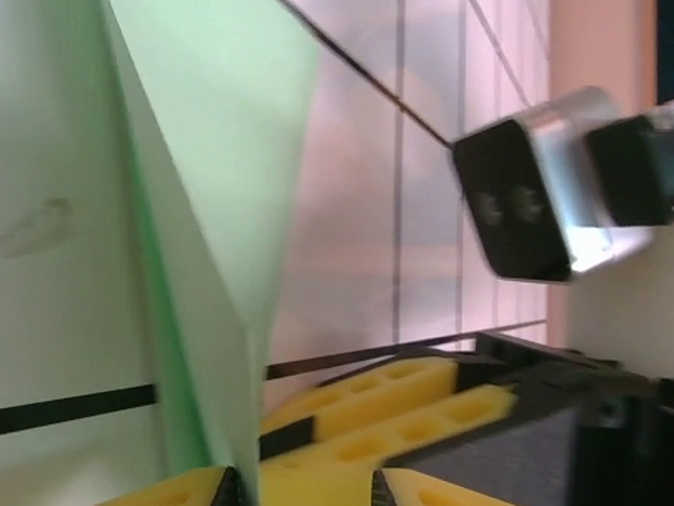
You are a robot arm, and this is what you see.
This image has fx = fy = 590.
In the real scene, the spot at column 568, row 114 and the spot at column 382, row 210 are separated by 0.10 m, point to point.
The distance between the lens and the spot at column 58, row 157 is 0.09 m.
The estimated depth of the spot at column 568, row 114 from the camera is 0.14 m.
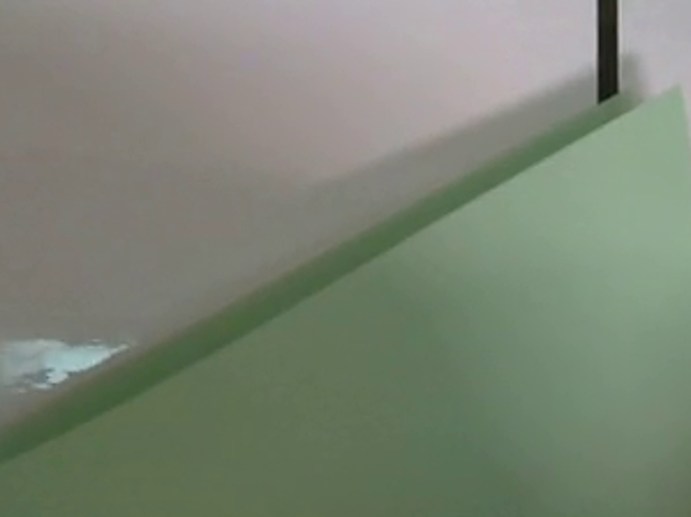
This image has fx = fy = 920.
In the real scene, the spot at column 331, row 462 and the spot at column 12, row 211 are separated by 0.04 m, point to point.
The distance between the lens and the spot at column 331, row 462 is 0.09 m.
The estimated depth of the spot at column 155, row 483 from the camera is 0.08 m.
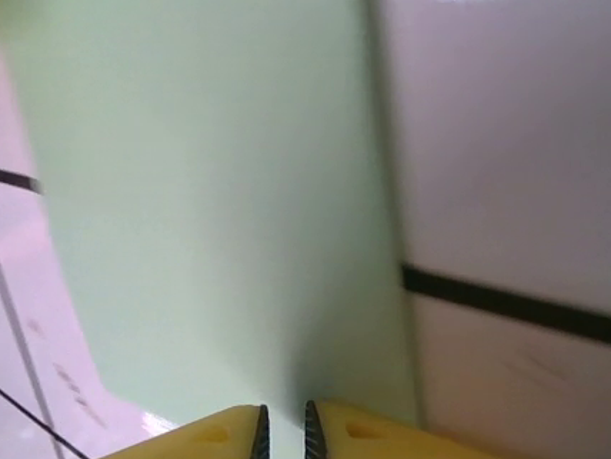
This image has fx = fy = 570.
In the real scene, the spot at column 490, row 316 and the spot at column 196, row 45 are separated by 0.06 m, point to point.
The distance between the lens and the spot at column 196, row 45 is 0.08 m.
The estimated depth of the spot at column 401, row 396 from the camera is 0.08 m.
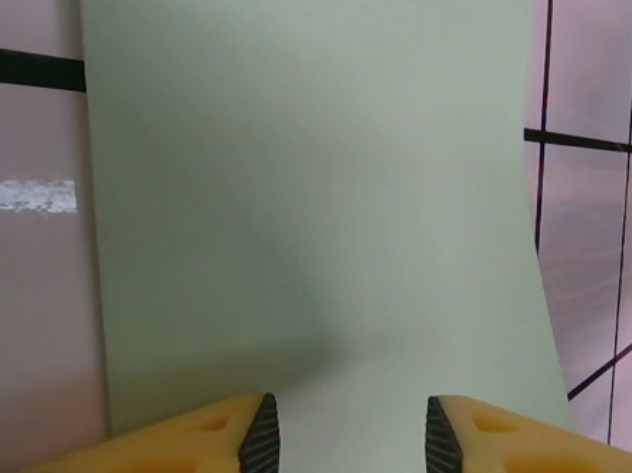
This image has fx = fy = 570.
In the real scene, the spot at column 536, row 311 and the spot at column 413, row 381 are separated by 0.07 m, point to point.
The distance between the lens and the spot at column 88, row 245 is 0.08 m.
The estimated depth of the spot at column 444, row 197 from the camera is 0.14 m.
